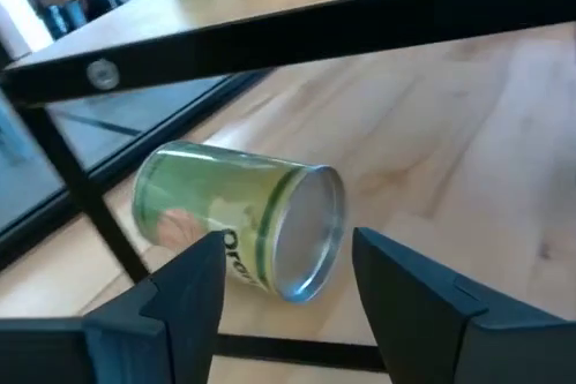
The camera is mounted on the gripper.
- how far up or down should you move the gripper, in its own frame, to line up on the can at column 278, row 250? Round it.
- Down by 3 centimetres
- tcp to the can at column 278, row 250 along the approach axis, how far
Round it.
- Approximately 5 centimetres
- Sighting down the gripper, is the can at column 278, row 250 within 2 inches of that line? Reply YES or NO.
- YES
